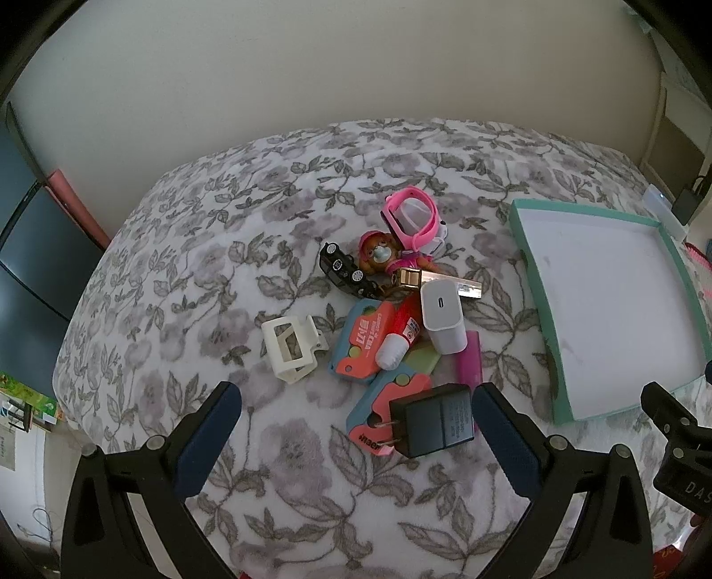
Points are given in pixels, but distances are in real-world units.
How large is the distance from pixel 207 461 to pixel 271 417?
6.08 inches

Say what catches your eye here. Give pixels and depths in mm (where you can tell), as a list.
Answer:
- pink watch band (411, 216)
- brown-and-pink figurine (378, 256): 245 mm
- floral bedspread (187, 250): 368 mm
- red glue stick (397, 333): 203 mm
- magenta bar (471, 361): 201 mm
- gold bar (426, 276): 208 mm

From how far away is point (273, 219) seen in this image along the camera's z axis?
337 mm

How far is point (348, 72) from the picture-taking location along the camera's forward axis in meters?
0.400

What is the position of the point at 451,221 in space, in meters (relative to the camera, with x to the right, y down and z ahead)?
(0.111, -0.097, 0.289)

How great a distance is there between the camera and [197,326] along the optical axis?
0.286 metres

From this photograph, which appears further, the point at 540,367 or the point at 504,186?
the point at 504,186

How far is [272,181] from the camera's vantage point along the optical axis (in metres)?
0.408

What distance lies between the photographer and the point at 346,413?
210mm

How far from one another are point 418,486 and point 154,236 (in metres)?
0.588

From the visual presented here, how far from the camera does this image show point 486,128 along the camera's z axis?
389mm

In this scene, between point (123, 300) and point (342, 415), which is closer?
point (342, 415)

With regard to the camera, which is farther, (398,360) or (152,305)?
(152,305)

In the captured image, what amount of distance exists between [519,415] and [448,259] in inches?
8.22

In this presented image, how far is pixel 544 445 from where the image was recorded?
0.204 ft

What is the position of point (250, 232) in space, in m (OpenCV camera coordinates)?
(-0.141, -0.099, 0.342)

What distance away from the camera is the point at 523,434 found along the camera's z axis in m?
0.069

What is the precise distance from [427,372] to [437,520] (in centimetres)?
12.1
